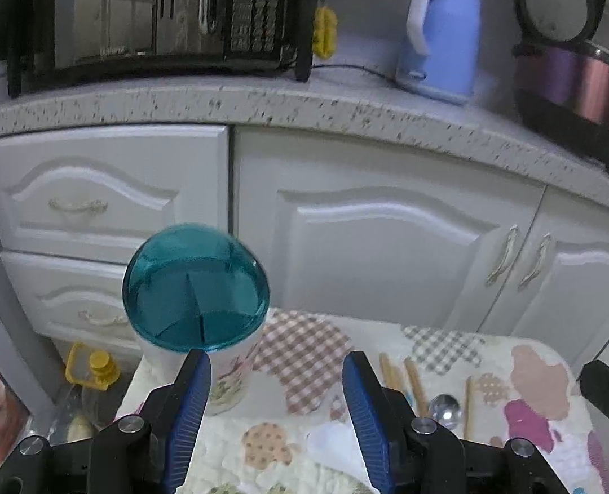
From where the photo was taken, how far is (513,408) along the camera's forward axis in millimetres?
334

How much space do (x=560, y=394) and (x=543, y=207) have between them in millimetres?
267

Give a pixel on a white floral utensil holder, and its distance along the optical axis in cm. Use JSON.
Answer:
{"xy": [223, 360], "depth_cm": 24.2}

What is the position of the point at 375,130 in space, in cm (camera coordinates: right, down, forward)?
(8.1, -13.2, 37.1)

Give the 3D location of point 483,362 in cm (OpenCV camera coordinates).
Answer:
(23.7, 14.4, 39.3)

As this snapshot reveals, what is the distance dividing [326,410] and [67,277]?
1.538 ft

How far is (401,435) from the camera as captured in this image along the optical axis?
74 millimetres

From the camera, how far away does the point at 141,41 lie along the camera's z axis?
0.402 meters

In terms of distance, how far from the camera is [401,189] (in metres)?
0.431

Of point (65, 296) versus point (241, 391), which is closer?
point (241, 391)

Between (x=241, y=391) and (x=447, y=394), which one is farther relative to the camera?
(x=447, y=394)

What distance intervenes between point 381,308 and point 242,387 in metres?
0.304

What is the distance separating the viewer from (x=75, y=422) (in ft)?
2.085

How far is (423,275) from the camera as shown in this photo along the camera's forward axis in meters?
0.505

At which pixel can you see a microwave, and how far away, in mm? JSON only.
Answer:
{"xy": [155, 0], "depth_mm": 367}

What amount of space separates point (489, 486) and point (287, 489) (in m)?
0.242

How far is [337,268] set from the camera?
503 mm

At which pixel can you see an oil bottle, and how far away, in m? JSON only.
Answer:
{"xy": [93, 377], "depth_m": 0.502}

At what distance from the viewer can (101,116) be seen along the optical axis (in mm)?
358

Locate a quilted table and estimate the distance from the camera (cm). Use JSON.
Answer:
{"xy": [279, 472], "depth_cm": 25.6}

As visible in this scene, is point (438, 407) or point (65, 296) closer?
point (438, 407)
